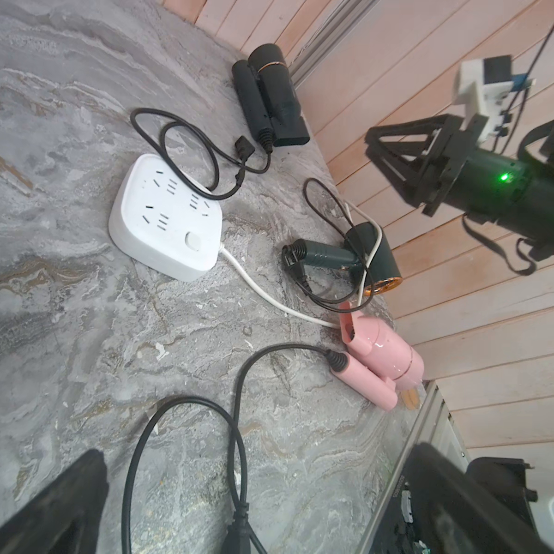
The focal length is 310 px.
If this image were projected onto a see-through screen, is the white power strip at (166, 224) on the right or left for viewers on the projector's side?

Left

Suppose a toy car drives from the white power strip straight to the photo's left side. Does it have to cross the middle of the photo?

No

